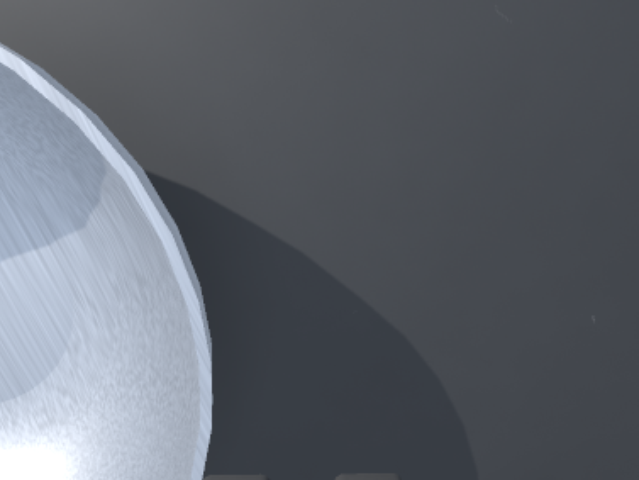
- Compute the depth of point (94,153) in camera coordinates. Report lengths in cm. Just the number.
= 19.5
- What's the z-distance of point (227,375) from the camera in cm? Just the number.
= 24.4
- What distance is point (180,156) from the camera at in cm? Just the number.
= 22.6
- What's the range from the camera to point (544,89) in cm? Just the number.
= 22.0
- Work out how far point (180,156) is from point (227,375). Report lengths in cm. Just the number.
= 7.9
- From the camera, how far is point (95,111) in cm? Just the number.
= 22.3
